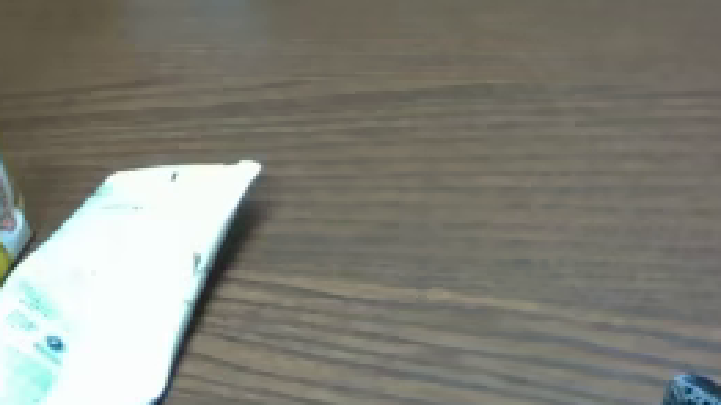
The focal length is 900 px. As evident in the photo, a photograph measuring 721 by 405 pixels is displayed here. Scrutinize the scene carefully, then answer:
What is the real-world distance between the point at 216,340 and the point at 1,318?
7.5 cm

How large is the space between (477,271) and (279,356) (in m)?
0.076

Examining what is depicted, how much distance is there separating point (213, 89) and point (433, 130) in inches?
4.38

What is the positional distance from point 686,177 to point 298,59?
18.2 cm

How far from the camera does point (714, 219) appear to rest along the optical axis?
33.9cm

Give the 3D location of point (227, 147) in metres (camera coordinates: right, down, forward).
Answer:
(-0.060, -0.024, 0.394)

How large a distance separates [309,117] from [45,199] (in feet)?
0.405

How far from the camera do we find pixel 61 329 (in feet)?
0.942

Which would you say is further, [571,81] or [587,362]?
[571,81]

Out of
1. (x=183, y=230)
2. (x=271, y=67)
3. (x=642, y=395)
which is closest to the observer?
(x=642, y=395)

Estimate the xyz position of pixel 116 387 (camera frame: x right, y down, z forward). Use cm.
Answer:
(-7.8, 5.9, 28.5)

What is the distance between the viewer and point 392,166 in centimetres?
37.4

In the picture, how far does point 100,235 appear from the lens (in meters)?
0.320

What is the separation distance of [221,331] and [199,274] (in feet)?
0.071

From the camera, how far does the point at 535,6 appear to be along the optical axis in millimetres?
451

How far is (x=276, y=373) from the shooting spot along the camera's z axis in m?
0.305

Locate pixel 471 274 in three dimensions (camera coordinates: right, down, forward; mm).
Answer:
(38, 24, 330)

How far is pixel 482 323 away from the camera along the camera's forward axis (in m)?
0.313

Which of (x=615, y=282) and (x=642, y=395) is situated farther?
(x=615, y=282)

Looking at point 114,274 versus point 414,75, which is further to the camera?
point 414,75

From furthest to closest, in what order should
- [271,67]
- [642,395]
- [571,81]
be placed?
[271,67]
[571,81]
[642,395]

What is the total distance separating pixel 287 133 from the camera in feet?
1.306

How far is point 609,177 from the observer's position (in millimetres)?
359
